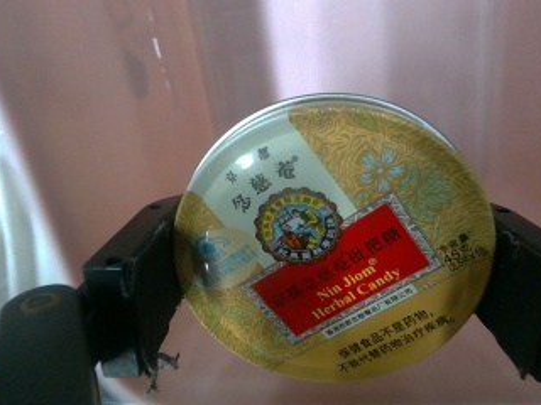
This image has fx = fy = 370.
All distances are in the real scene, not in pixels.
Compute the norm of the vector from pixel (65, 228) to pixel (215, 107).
13.2 centimetres
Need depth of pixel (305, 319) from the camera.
8.6 centimetres
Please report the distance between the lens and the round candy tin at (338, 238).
7.8 centimetres
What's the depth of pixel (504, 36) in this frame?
16.4 centimetres
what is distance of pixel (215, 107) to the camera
19.7 centimetres
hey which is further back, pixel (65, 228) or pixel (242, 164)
Pixel (65, 228)
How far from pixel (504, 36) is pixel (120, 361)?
19.7 centimetres
